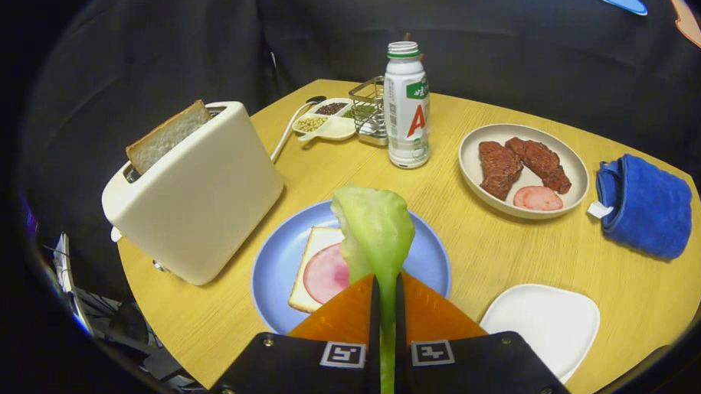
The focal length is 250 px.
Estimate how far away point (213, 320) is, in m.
0.188
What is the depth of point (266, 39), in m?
0.743
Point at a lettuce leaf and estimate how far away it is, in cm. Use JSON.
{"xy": [374, 231], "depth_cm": 15.2}
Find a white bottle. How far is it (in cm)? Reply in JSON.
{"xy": [406, 112], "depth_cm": 31.7}
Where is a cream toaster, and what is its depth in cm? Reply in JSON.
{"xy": [202, 196], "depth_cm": 21.3}
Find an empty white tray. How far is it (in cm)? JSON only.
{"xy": [543, 322], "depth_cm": 15.3}
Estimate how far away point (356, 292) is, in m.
0.115
